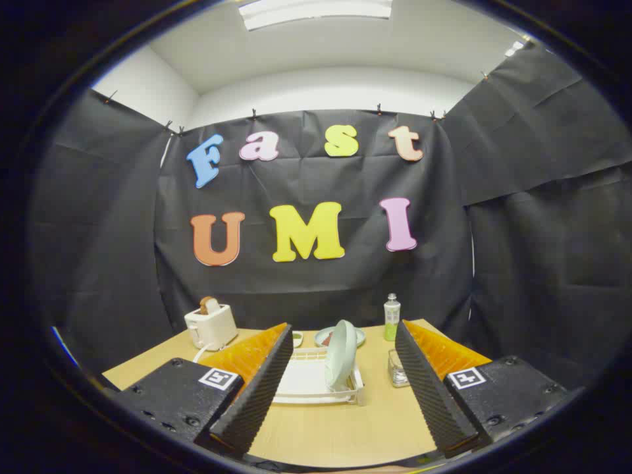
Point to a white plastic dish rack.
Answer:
(307,382)

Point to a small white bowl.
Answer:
(297, 339)

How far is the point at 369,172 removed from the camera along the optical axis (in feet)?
3.32

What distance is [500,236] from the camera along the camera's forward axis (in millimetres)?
659

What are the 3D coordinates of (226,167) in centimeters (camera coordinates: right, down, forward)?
(-50.5, -43.6, 104.0)

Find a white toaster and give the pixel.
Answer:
[210,327]

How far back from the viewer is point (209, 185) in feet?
3.39

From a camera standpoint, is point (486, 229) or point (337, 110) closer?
point (486, 229)

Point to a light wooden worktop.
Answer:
[327, 428]

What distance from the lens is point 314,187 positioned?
101.4cm

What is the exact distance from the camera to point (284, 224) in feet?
3.29

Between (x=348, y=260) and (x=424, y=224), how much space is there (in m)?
0.44

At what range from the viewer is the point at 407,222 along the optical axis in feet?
3.18

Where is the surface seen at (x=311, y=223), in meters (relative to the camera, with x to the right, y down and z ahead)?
(-0.024, -0.073, 1.000)

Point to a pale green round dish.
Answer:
(349,340)

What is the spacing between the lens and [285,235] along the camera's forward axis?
997 millimetres

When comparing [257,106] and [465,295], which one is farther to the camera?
[257,106]

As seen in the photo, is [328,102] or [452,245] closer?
[452,245]

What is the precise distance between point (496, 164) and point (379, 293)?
897 millimetres

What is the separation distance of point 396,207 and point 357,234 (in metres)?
0.25

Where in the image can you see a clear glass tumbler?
(397, 368)

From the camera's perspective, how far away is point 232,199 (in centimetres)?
102.3

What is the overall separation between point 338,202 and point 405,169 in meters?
0.43
